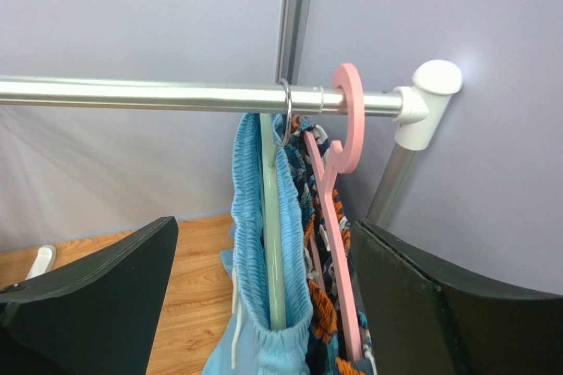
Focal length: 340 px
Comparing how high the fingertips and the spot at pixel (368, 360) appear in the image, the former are higher.
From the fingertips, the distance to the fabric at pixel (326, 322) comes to 19.9 centimeters.
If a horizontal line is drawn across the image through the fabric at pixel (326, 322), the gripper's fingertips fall above it.
